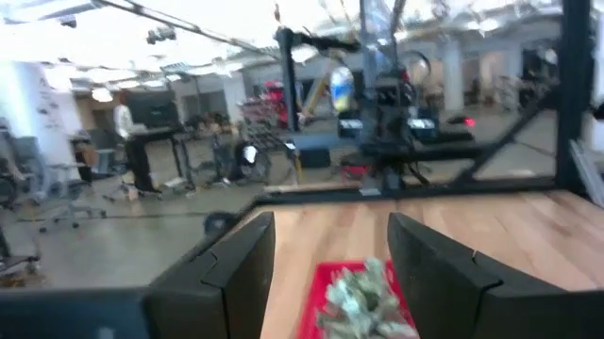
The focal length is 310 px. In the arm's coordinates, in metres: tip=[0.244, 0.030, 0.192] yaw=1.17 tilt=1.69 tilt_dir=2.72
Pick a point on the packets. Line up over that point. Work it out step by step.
Packets: at (363, 297)
Going straight down, the gripper lands: below the picture
Error right in the picture ≈ 0.030 m
Error up in the picture ≈ 0.167 m
Picture right, in the arm's axes = (cos(yaw), sin(yaw)) = (cos(1.17), sin(1.17)) = (0.390, 0.921)
Picture up, in the arm's axes = (-sin(yaw), cos(yaw)) = (-0.921, 0.390)
Move = error right × picture right + error up × picture up = 0.030 × (0.390, 0.921) + 0.167 × (-0.921, 0.390) = (-0.142, 0.093) m
New position = tip + move = (0.244, 0.030) + (-0.142, 0.093) = (0.102, 0.123) m
Distance to move = √((-0.142)² + 0.093²) = 0.170 m
Lined up already (within 0.02 m)? 0.170 ≥ 0.02, so no
